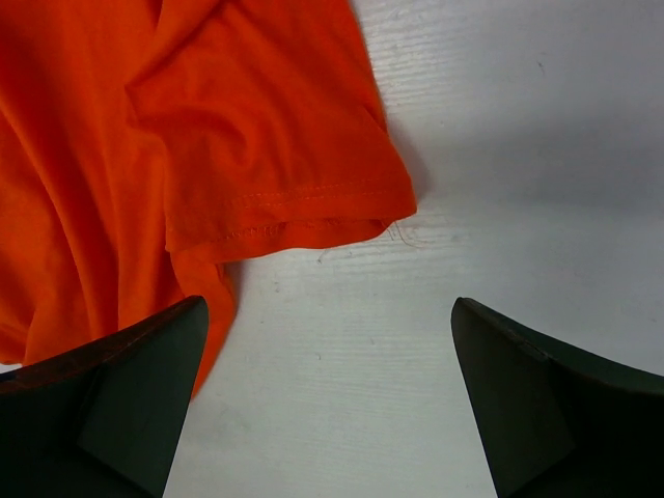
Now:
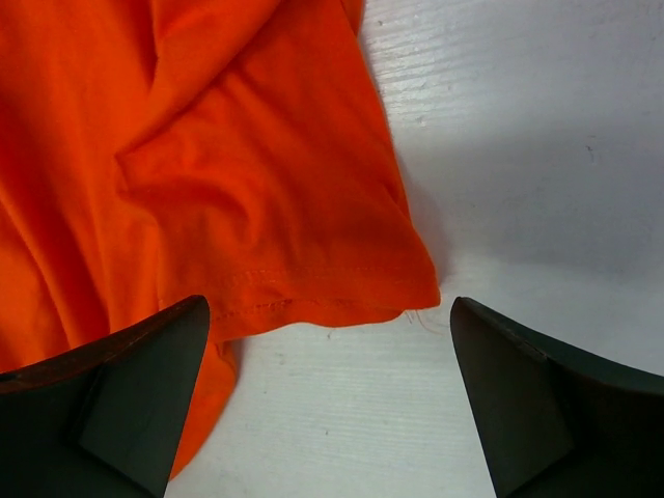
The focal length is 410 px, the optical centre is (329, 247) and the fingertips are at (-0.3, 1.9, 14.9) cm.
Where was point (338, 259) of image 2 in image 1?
[326, 179]
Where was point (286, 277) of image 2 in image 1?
[280, 200]
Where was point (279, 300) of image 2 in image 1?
[274, 223]
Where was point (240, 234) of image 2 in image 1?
[238, 159]
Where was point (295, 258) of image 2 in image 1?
[287, 181]
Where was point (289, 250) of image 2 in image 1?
[283, 173]
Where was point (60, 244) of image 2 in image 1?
[72, 182]
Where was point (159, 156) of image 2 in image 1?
[165, 87]
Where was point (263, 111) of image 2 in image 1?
[257, 39]
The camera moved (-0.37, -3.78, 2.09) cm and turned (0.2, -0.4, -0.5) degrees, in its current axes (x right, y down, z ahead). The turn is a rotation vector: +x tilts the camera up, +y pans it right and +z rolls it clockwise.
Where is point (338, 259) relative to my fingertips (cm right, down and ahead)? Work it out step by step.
Same point in image 1: (326, 179)
Lens distortion: small
Without the rotation = (326, 179) rotated by (-0.2, 0.4, 0.5) degrees = (329, 180)
Parallax in y = 180 - 259 = -79 px
Pixels from centre = 180 - 247 = -67 px
Depth = (focal length * move down - pixels from centre * move ahead) / parallax = (410 * (-3.78) - (-67) * 2.09) / (-79) = (-1549.8 - (-140.03)) / (-79) = -1409.77 / (-79) = 17.8 cm
Right of the camera = (x - centre x) * depth / focal length = (338 - 329) * 17.8 / 410 = 0.4 cm
Down from the camera = (y - centre y) * depth / focal length = (259 - 247) * 17.8 / 410 = 0.5 cm
From the fingertips = (right, down, depth) - fingertips = (0.4, 0.5, 17.8) - (-0.3, 1.9, 14.9) = (0.7, -1.4, 2.9) cm
Would closing now pinch that exact spot? no
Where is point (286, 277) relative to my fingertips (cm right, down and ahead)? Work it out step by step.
Same point in image 1: (280, 200)
Lens distortion: small
Without the rotation = (280, 200) rotated by (-0.2, 0.4, 0.5) degrees = (283, 201)
Parallax in y = 201 - 277 = -76 px
Pixels from centre = 201 - 247 = -46 px
Depth = (focal length * move down - pixels from centre * move ahead) / parallax = (410 * (-3.78) - (-46) * 2.09) / (-76) = (-1549.8 - (-96.14)) / (-76) = -1453.66 / (-76) = 19.1 cm
Right of the camera = (x - centre x) * depth / focal length = (286 - 329) * 19.1 / 410 = -2.0 cm
Down from the camera = (y - centre y) * depth / focal length = (277 - 247) * 19.1 / 410 = 1.4 cm
From the fingertips = (right, down, depth) - fingertips = (-2.0, 1.4, 19.1) - (-0.3, 1.9, 14.9) = (-1.7, -0.5, 4.2) cm
Would closing now pinch that exact spot? no
